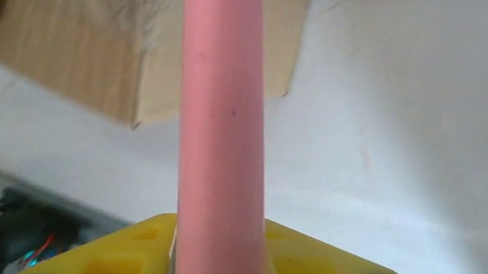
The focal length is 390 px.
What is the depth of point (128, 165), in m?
0.418
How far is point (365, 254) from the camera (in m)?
0.276
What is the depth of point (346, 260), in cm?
6.9
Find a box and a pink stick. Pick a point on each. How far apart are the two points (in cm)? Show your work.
Box: at (92, 32), depth ≈ 17.8 cm
Pink stick: at (220, 252), depth ≈ 5.5 cm
Difference in the image plane ≈ 7.5 cm
Depth difference = 17.8 − 5.5 = 12.3 cm
Straight-line distance = √(difference in the image plane² + depth difference²) = √(7.5² + 12.3²) = 14.4 cm
